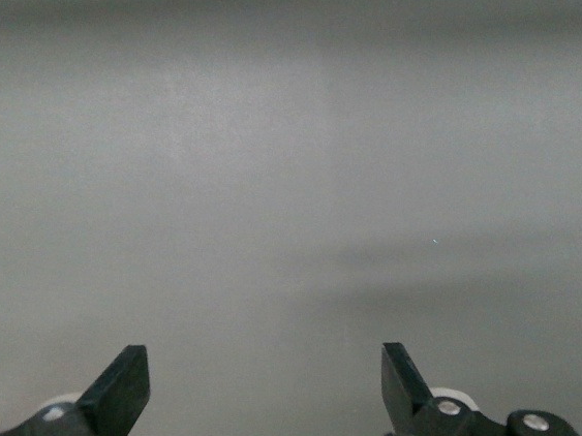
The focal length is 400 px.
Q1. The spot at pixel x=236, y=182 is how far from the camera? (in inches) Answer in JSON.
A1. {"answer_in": 21.9}

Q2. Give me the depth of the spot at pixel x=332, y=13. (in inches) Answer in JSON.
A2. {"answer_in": 20.7}

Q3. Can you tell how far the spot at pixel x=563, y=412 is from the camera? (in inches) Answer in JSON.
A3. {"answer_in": 23.8}

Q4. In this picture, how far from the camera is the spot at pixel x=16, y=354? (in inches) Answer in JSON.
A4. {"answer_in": 23.3}

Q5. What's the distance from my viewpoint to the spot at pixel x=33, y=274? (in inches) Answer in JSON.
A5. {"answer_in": 22.6}

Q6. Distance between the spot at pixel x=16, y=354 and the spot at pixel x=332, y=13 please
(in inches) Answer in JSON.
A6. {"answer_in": 26.2}

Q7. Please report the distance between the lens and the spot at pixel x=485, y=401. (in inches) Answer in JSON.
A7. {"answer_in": 23.7}

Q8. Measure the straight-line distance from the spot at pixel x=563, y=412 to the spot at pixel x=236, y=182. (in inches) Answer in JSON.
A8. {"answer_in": 23.8}

